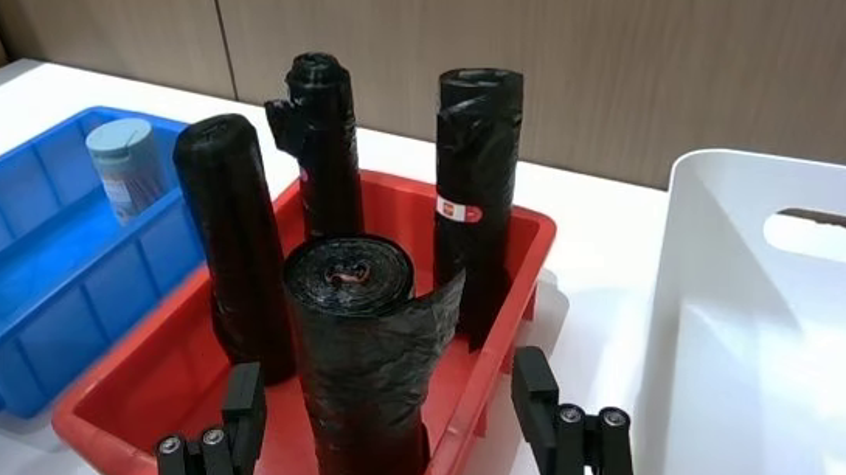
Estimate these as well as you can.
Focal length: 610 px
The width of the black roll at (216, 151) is 3.8 centimetres.
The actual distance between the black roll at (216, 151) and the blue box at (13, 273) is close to 28.9 centimetres.
